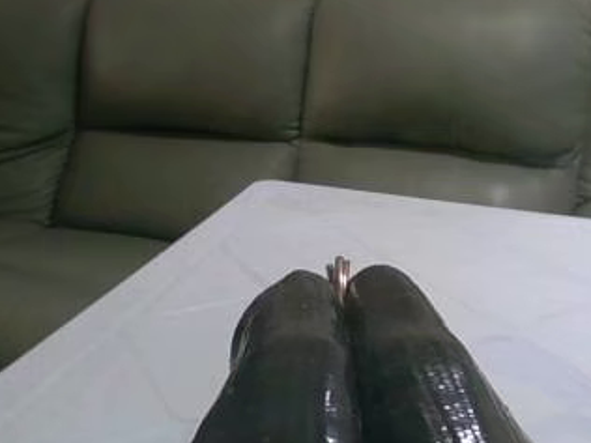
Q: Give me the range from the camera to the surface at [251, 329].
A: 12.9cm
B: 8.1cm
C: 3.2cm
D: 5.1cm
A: B: 8.1cm
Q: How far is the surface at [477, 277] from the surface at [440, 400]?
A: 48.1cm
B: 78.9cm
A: A: 48.1cm
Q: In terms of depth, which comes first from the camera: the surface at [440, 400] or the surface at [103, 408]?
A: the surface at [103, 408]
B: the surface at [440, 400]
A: B: the surface at [440, 400]
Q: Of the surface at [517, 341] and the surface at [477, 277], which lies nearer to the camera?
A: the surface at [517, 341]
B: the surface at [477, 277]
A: A: the surface at [517, 341]
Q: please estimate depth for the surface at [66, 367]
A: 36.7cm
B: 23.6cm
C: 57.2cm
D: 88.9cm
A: A: 36.7cm
